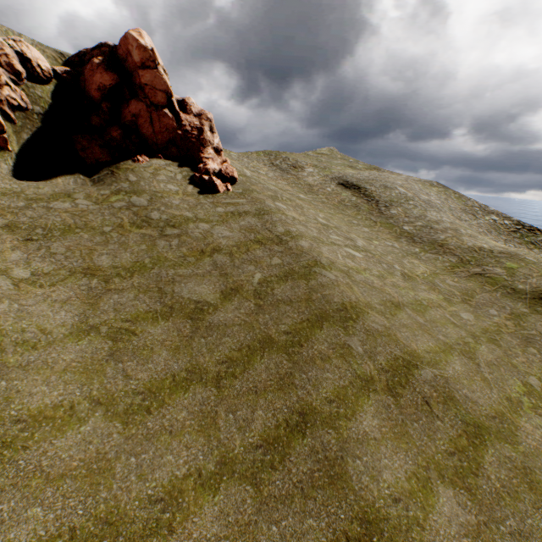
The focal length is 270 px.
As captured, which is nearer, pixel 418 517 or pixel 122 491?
pixel 122 491

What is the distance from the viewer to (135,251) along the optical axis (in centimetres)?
1398

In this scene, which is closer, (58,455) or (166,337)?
(58,455)

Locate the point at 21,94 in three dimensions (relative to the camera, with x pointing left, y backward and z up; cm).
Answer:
(1596, -1734, 1130)

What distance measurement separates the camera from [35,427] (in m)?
7.61

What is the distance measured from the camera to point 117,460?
7.67m

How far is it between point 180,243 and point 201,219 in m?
2.64

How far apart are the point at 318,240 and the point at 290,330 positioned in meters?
8.29

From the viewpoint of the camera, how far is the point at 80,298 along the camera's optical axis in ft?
37.3

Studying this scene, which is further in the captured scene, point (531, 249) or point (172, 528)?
point (531, 249)

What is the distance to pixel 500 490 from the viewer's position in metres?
8.68

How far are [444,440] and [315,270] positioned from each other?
885 centimetres

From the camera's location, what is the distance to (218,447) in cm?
845

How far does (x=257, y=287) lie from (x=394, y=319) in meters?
7.30

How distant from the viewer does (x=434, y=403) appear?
419 inches

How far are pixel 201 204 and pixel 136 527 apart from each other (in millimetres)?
16013

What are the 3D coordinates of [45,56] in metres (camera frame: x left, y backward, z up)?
(16.79, -20.16, 15.97)

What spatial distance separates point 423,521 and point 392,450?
5.88ft

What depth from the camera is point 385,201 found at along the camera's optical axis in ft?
114

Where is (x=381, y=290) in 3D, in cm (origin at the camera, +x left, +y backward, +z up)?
(-659, -1616, -119)

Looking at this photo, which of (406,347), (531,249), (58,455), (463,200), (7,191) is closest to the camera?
(58,455)

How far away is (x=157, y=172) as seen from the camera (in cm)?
1997

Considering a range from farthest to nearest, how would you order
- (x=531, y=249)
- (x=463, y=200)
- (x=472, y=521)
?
(x=463, y=200), (x=531, y=249), (x=472, y=521)
